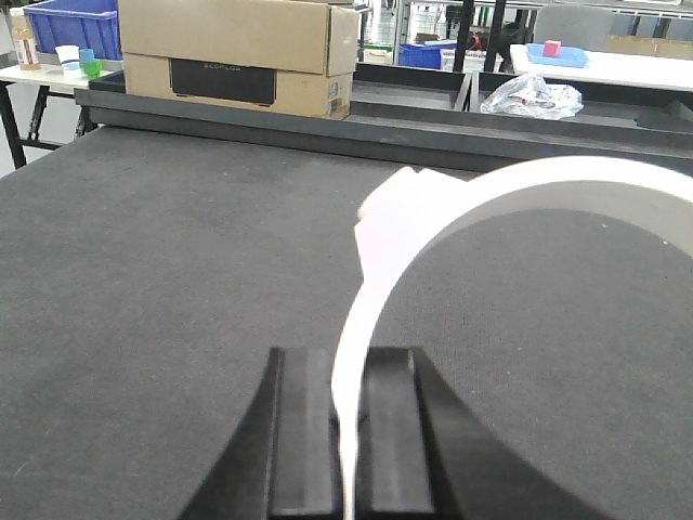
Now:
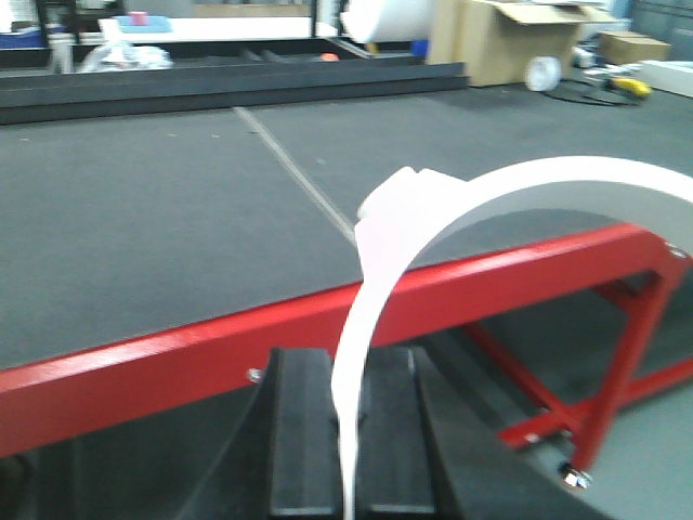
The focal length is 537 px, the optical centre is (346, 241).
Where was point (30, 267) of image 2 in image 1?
[68, 280]
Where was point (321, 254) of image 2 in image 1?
hidden
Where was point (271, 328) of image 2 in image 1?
hidden
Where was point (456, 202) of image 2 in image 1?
moved
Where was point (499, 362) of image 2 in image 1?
hidden
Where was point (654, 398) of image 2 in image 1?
out of view
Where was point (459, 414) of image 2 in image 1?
on the gripper
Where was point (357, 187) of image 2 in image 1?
hidden
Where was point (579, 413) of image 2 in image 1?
hidden
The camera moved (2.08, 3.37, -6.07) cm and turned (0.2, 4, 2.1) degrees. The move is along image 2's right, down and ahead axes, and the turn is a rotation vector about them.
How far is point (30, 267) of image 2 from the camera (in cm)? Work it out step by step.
In image 1: (68, 280)
Lens distortion: small
With the camera's turn undone = (68, 280) rotated by (-0.2, -4, -2.1) degrees = (20, 295)
Shift in y = 295 - 267 = 28 px
Pixels from centre = 295 - 241 = 54 px
Depth = (focal length * move down - pixels from centre * move ahead) / shift = (537 * 3.37 - 54 * (-6.07)) / 28 = (1809.69 - (-327.78)) / 28 = 2137.47 / 28 = 76.3 cm
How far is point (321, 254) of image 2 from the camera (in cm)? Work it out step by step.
In image 1: hidden, so can't triangulate
Depth: about 81.7 cm
